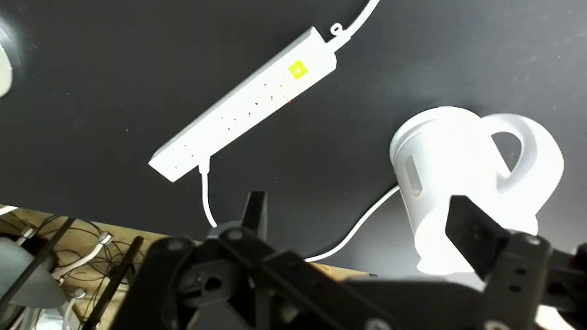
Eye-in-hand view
(1) Would you say the spot at pixel <381, 181> or the spot at pixel <480, 87> is farther from the camera?
1) the spot at pixel <480, 87> 2) the spot at pixel <381, 181>
Solution: 2) the spot at pixel <381, 181>
(2) Estimate, in the real 3D scene, the distance from the spot at pixel <429, 121> to the lit switch at <298, 69>.
1) 19 cm 2) 10 cm
Solution: 1) 19 cm
(3) How far is the white power strip at <242, 105> from me, looking through this camera?
1) 47 cm 2) 28 cm
Solution: 1) 47 cm
(4) Is the gap between the camera and the lit switch at <298, 69> smaller than 54 cm?
1) Yes 2) No
Solution: 1) Yes
